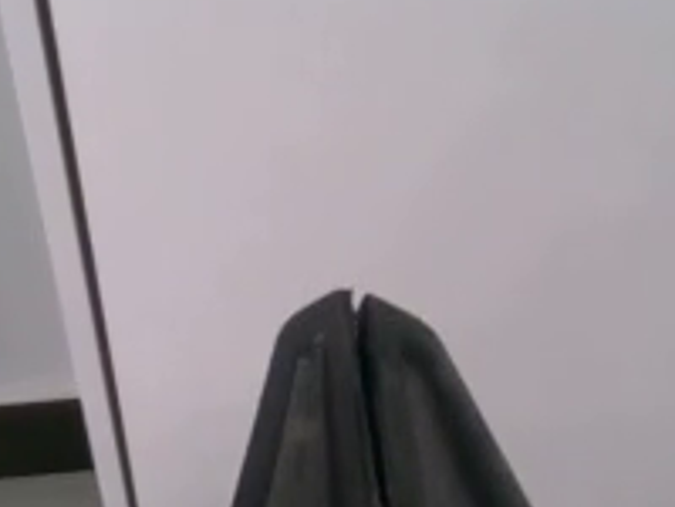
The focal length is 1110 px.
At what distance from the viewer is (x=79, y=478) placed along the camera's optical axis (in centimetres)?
95.0

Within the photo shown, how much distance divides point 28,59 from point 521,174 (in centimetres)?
18.5

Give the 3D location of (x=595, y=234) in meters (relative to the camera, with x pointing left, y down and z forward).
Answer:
(-0.103, -0.006, 0.455)

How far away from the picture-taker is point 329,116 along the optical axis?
40.5 centimetres

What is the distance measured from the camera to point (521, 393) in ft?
1.67

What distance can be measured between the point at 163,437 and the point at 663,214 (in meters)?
0.23

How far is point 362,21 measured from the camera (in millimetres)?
383

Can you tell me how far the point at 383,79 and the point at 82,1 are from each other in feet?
0.35

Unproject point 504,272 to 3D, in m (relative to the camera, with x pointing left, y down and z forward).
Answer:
(-0.068, 0.009, 0.460)

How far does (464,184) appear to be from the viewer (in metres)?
0.43

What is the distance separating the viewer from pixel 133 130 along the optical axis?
398 mm

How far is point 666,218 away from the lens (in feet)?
1.49

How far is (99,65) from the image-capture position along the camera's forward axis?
1.254ft

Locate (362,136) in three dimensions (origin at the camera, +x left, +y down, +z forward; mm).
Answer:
(-9, -41, 412)

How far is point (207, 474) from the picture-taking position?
52.0 centimetres
